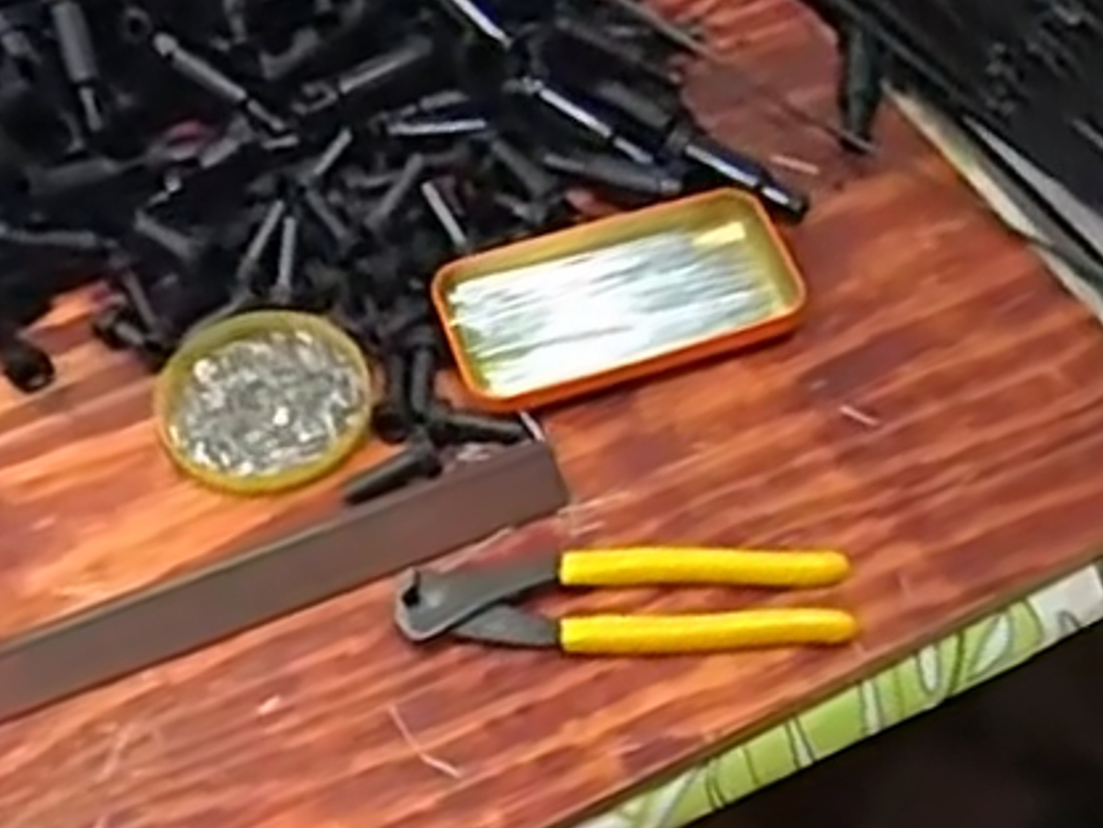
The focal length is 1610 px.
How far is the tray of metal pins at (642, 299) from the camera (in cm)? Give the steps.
Edge pixels: (449, 347), (791, 251)
True size parallel to the image plane ≈ 14.7 cm
Size in the image = sqrt((791 - 449)^2 + (347 - 251)^2) = 355 px
Distance = focal length * true size / size in the image = 1610 * 14.7 / 355 = 66.7 cm
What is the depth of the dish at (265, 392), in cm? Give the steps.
Edge pixels: (154, 402), (376, 402)
True size parallel to the image plane ≈ 8.9 cm
Size in the image = 376 - 154 = 222 px
Distance = focal length * true size / size in the image = 1610 * 8.9 / 222 = 64.5 cm
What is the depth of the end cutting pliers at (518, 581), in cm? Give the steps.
Edge pixels: (394, 610), (847, 613)
True size parallel to the image plane ≈ 16.6 cm
Size in the image = sqrt((847 - 394)^2 + (613 - 610)^2) = 453 px
Distance = focal length * true size / size in the image = 1610 * 16.6 / 453 = 59.0 cm
